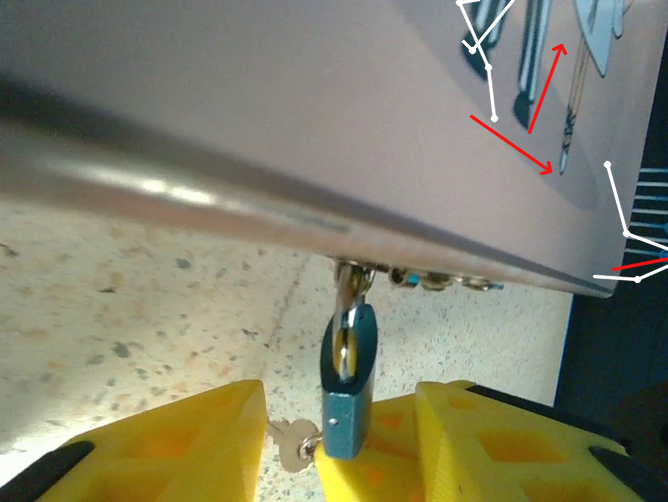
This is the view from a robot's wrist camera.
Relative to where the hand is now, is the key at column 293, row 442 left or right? Left, I think.
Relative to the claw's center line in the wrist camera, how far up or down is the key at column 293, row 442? It's 0.023 meters down.
